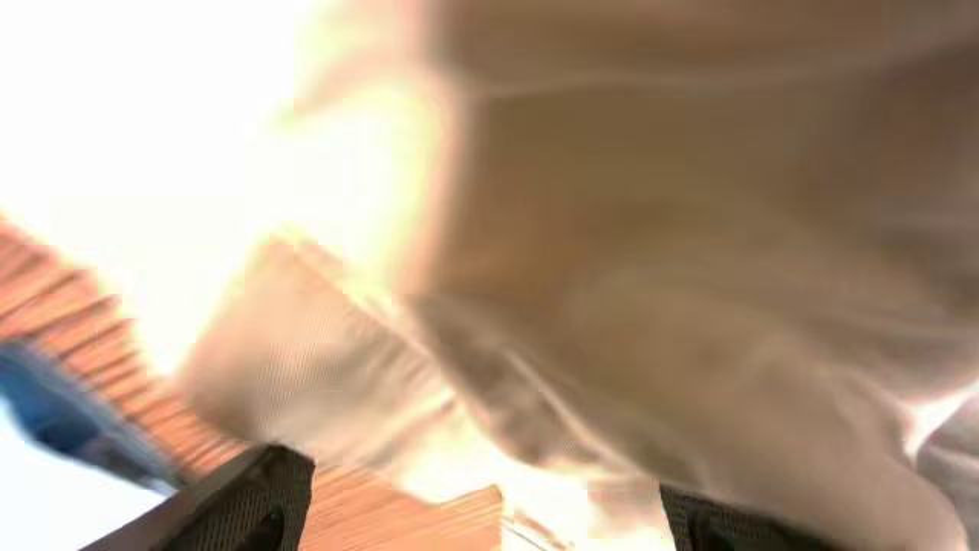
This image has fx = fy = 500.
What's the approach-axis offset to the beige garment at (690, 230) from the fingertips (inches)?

~1.3 inches

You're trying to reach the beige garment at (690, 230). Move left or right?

right

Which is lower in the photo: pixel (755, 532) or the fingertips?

pixel (755, 532)

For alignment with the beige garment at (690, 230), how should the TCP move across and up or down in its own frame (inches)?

right 1.8 inches / up 1.3 inches

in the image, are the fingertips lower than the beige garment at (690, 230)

yes

